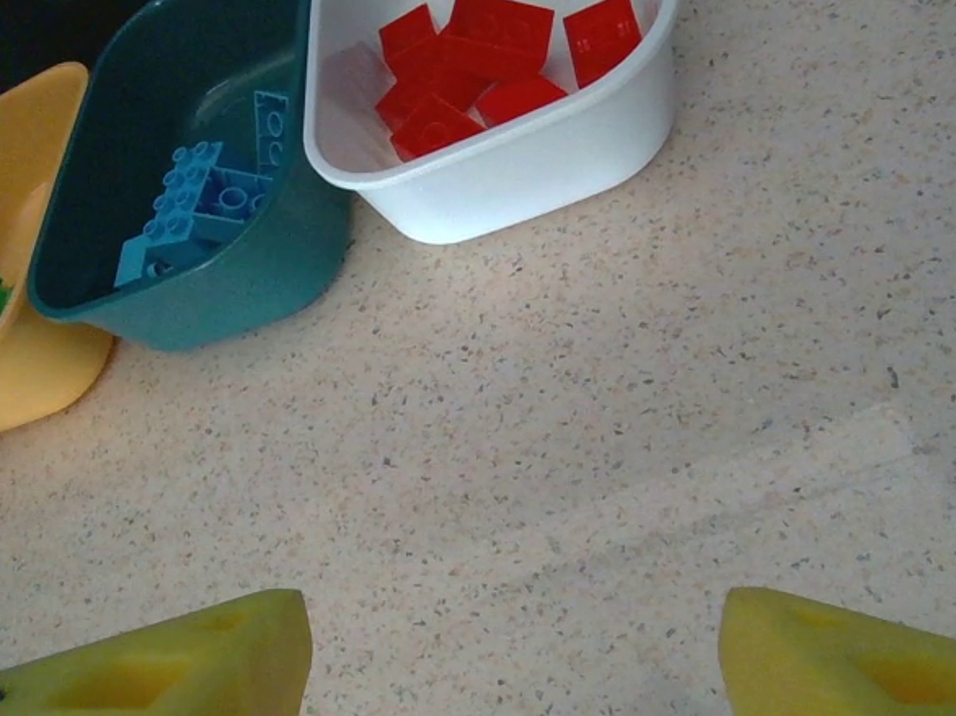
Estimate how far the orange-yellow container seen at column 38, row 364 sits to the left or right of the gripper tips. Don't use digits. Answer: Ten inches to the left
Check the distance from my fingertips to the white bin seen at column 571, row 149. Don't use digits. Answer: Eight inches
How far away along the pointing direction is the orange-yellow container seen at column 38, row 364 from the gripper fingertips? Don't use digits. Answer: Nine inches
